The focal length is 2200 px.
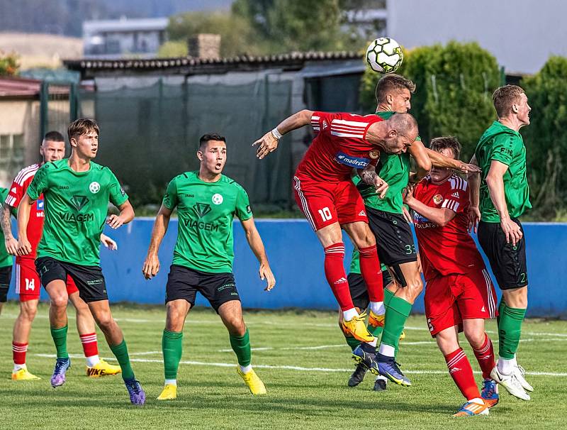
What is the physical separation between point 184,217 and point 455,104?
2462 centimetres

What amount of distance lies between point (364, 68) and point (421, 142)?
96.0 ft

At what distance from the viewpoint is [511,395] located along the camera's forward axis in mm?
18000

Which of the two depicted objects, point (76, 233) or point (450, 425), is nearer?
point (450, 425)

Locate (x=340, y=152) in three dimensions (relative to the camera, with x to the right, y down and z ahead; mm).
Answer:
(453, -498, 17484)

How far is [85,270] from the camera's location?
18141 mm

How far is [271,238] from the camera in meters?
33.9

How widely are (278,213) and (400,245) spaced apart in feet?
90.8

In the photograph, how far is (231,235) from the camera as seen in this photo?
60.1ft

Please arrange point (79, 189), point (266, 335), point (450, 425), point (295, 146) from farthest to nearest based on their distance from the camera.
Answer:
point (295, 146) → point (266, 335) → point (79, 189) → point (450, 425)

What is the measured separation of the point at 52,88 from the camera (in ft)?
166

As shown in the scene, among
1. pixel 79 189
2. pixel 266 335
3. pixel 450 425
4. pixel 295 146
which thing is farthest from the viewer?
pixel 295 146

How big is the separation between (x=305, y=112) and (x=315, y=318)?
1529cm

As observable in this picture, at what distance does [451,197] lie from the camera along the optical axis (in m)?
16.6

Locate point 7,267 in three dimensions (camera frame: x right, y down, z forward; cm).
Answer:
(-287, 55, 2291)

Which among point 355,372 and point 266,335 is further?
point 266,335

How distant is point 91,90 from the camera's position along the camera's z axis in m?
52.8

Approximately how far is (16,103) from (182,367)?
3225 centimetres

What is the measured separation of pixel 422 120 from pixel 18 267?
21.1 m

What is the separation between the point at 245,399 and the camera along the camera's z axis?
18047 millimetres

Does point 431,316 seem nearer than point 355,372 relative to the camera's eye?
Yes

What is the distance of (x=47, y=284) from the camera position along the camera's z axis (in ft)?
60.0

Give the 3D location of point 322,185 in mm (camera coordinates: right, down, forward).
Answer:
(323, -242, 18094)
